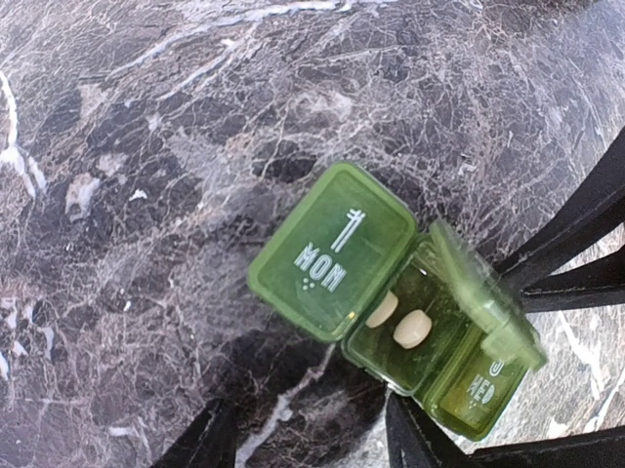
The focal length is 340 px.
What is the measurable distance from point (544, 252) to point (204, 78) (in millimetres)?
122

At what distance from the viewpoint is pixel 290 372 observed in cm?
9.9

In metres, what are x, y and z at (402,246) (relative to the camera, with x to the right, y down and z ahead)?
(0.025, 0.003, 0.081)

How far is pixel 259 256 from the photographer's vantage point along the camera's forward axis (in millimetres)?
77

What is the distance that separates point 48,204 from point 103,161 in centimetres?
2.6

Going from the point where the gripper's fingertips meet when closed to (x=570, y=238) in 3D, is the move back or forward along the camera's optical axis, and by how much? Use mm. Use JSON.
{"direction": "back", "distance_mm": 20}

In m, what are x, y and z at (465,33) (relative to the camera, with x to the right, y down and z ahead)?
(0.072, -0.090, 0.119)

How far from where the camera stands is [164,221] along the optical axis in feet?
0.322

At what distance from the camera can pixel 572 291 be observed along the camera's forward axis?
8.9 cm

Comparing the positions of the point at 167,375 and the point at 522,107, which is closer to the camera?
the point at 167,375

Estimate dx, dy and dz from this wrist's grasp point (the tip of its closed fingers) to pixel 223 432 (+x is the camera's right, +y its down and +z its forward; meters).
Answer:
(-0.023, -0.005, -0.021)

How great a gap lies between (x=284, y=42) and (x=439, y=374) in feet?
0.394

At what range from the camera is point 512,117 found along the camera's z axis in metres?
0.118

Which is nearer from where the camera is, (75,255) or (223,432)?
(223,432)

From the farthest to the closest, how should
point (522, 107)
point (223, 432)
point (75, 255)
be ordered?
point (522, 107) > point (75, 255) > point (223, 432)

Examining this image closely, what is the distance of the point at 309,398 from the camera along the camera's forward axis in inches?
3.89

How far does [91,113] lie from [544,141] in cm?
18.5

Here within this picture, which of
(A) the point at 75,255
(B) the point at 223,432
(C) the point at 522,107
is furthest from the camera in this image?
(C) the point at 522,107

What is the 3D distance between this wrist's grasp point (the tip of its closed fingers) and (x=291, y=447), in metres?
0.018

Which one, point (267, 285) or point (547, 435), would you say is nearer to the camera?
point (267, 285)

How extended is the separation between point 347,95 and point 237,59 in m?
0.041

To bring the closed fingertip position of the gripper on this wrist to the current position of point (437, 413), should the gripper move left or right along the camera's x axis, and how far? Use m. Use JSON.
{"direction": "right", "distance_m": 0.034}

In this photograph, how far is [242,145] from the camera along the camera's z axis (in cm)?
10.3

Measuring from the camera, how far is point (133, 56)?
0.332ft

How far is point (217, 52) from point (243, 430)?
13.0cm

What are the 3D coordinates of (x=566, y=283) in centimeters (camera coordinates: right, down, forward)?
(9.2, 1.7, 9.1)

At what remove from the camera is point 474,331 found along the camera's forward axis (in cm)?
8.3
